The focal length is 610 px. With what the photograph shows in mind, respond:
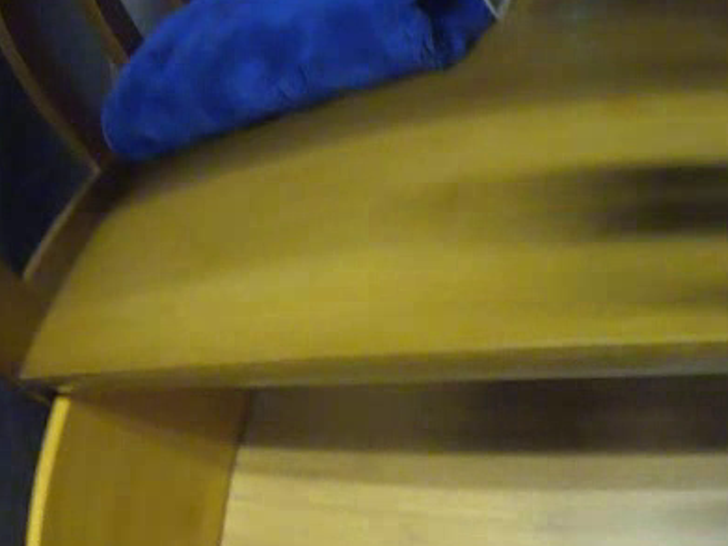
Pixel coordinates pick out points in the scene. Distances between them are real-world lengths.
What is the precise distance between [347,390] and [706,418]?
0.157 m

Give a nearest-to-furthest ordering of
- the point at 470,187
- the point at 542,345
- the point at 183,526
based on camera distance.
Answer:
the point at 542,345
the point at 470,187
the point at 183,526

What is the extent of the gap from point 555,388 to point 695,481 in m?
0.068

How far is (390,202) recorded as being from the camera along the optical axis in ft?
0.525

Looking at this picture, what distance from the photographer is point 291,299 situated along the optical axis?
0.155 meters

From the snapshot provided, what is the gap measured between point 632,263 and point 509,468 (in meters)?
0.131

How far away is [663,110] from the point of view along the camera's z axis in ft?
0.453

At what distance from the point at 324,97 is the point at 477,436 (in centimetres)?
15.7

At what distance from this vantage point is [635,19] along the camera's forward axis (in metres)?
0.185

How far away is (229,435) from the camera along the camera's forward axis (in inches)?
11.40

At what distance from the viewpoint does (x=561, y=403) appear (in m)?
0.214

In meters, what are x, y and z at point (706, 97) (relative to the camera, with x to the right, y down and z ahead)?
(0.081, -0.056, 0.136)

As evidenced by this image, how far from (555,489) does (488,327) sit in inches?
4.55

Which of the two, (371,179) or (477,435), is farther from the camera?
(477,435)

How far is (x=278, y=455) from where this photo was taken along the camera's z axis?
27.3cm

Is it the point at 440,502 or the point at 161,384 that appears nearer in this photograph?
the point at 161,384

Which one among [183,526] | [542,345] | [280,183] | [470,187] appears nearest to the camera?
[542,345]

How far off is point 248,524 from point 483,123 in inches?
8.42

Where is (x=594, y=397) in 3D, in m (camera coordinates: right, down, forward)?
(0.084, 0.053, 0.208)

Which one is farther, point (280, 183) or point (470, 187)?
point (280, 183)

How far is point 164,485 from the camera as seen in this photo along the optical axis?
0.819 feet

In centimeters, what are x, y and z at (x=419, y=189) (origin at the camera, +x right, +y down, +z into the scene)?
(1.3, -2.4, 15.8)

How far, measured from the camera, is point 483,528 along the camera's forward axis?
0.200 meters
